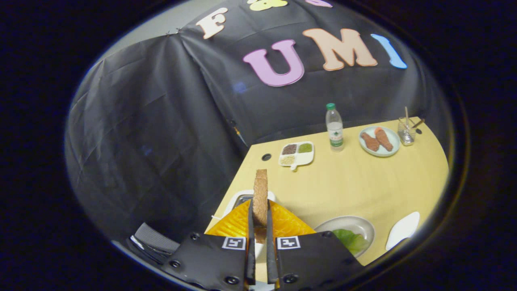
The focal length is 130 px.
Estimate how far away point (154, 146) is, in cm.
51.0
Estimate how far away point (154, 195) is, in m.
0.485
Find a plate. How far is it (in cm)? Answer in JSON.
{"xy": [354, 223], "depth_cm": 24.2}
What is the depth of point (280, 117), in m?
0.814
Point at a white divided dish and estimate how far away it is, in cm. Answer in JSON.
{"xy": [304, 158], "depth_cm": 56.1}
